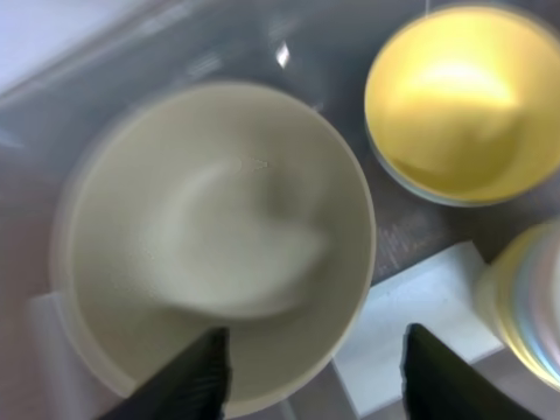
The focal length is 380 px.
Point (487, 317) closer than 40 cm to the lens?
Yes.
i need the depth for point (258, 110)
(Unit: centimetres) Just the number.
21.1
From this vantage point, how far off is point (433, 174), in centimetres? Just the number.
24.6
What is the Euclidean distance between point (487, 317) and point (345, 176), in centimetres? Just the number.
13.3
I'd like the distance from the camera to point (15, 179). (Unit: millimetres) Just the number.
354
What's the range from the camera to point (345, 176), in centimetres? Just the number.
19.2
